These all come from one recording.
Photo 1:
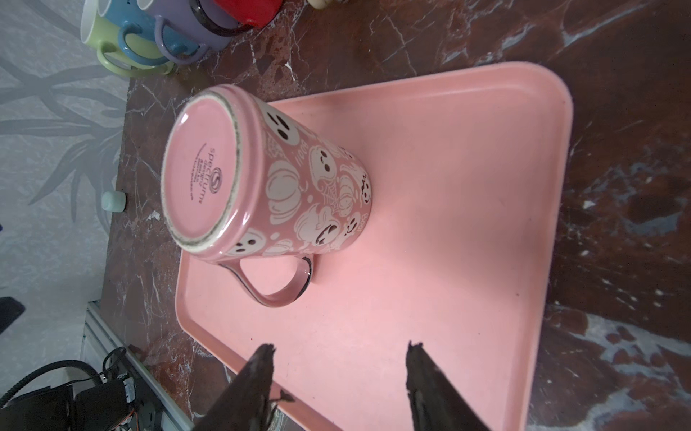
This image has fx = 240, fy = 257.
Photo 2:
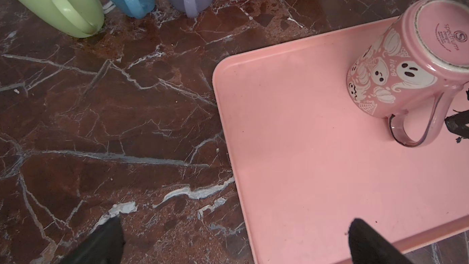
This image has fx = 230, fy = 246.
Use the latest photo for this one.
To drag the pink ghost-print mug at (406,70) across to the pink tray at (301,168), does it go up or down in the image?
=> down
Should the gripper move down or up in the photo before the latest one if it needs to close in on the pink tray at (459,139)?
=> up
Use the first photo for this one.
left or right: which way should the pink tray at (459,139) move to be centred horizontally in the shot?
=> left
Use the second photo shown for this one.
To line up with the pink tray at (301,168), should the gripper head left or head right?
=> right
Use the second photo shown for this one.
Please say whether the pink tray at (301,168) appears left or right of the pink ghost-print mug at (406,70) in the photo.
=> left
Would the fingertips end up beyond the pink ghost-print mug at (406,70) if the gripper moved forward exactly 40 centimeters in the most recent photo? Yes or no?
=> Yes.
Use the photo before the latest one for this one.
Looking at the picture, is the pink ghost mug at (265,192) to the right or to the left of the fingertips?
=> left
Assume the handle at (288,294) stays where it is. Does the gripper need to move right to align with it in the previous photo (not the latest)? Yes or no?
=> No.
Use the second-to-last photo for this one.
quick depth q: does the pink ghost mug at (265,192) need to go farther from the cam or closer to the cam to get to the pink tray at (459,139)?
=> farther
